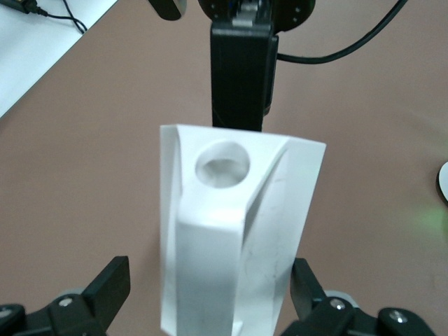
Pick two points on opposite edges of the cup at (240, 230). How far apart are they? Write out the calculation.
Actual size ≈ 6.9 cm
Edge pixels: (160, 230), (302, 230)
Size in the image = 302 - 160 = 142 px
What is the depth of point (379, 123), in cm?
68.6
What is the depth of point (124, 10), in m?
0.702
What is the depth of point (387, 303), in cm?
53.3
